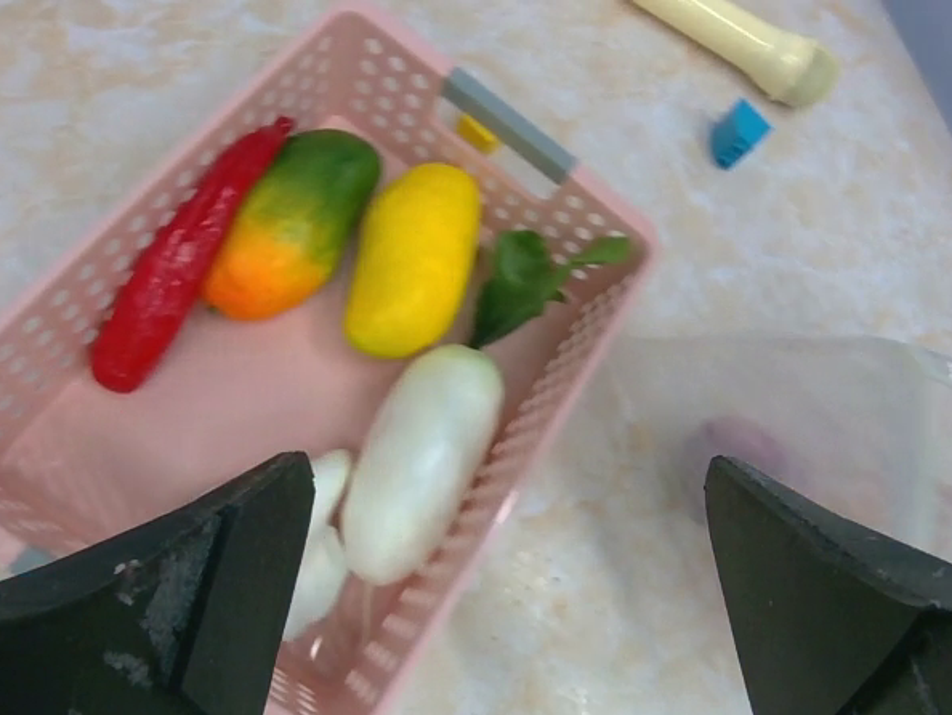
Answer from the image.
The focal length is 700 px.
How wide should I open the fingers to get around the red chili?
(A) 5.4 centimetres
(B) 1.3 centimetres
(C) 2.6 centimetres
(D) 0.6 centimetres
C
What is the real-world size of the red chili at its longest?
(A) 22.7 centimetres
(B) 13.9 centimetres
B
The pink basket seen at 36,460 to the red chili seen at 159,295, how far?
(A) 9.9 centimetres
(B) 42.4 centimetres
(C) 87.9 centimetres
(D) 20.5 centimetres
A
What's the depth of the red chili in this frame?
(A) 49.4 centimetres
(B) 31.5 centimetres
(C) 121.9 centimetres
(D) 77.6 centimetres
B
